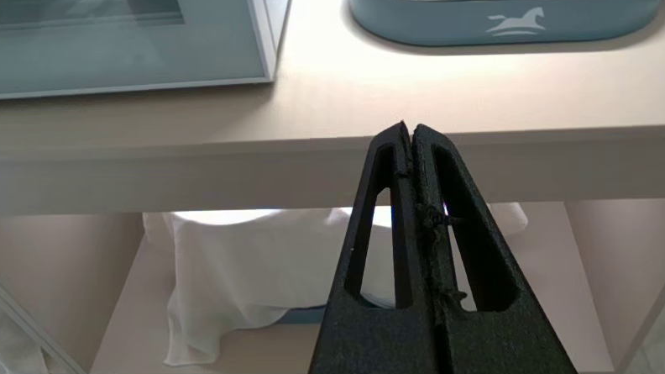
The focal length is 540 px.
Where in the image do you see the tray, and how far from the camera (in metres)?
(507, 4), 0.521 metres

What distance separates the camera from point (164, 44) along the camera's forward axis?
0.501 m

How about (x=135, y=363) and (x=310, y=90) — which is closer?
(x=310, y=90)

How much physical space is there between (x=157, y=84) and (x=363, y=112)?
0.664 ft

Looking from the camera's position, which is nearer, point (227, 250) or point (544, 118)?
point (544, 118)

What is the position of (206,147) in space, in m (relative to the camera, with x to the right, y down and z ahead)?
(-0.113, -0.036, 0.499)

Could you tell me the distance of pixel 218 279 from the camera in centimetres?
83.9

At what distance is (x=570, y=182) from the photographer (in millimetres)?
508

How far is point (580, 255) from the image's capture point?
3.104 ft

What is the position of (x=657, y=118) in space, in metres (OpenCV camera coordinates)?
(0.285, -0.060, 0.458)

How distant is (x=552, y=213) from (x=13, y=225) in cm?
87.9

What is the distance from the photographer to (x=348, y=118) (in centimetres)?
49.8

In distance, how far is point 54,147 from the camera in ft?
1.688

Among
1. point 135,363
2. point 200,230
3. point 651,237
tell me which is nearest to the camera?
point 651,237

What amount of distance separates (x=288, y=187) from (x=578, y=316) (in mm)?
611

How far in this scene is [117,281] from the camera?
3.286 feet

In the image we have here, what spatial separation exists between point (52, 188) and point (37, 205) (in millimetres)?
42

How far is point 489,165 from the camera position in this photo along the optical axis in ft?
1.616
